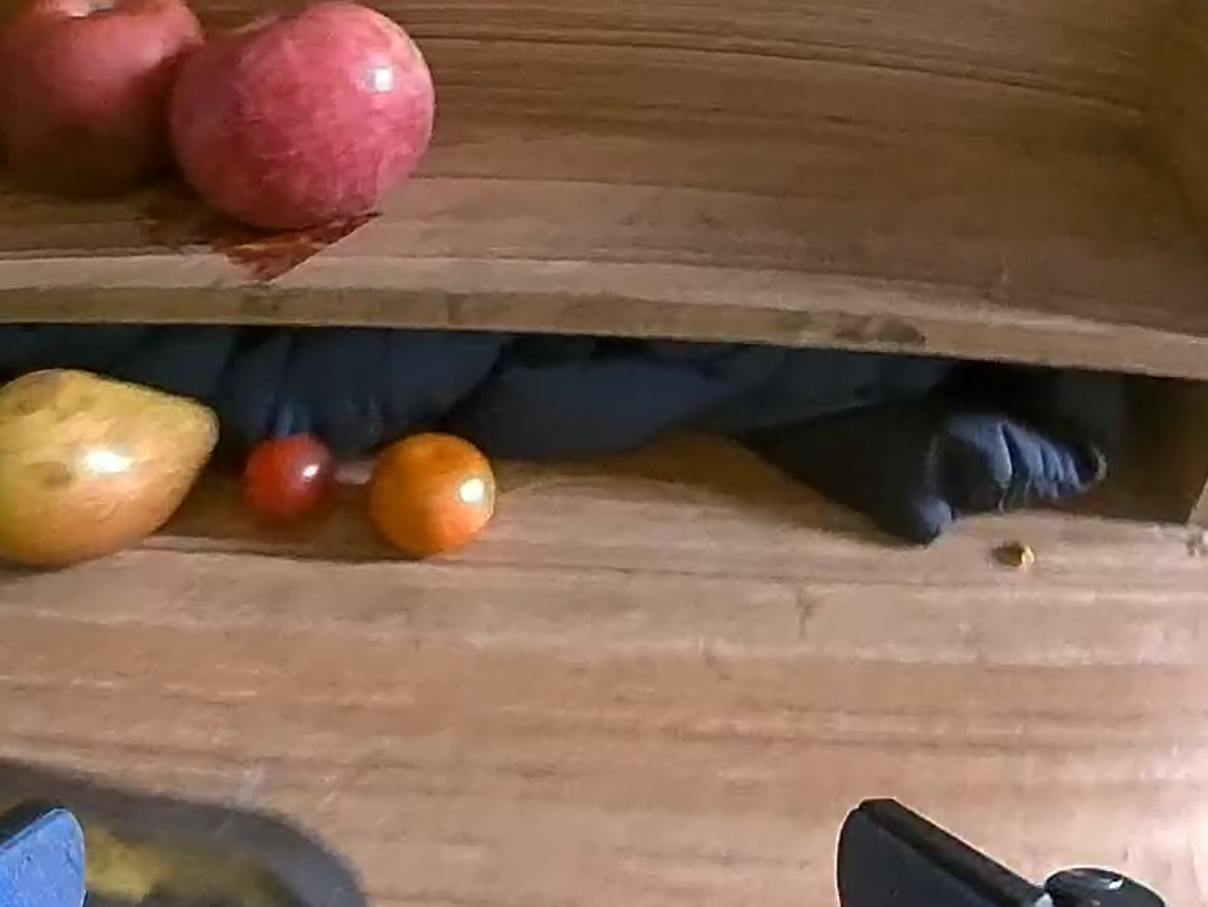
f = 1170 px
In the camera image, which way should you move to go from the small orange at x=433, y=491 toward the mango, left or right?
Left
If the mango is the target, which direction of camera turn would worsen the aim, right or left?
Right
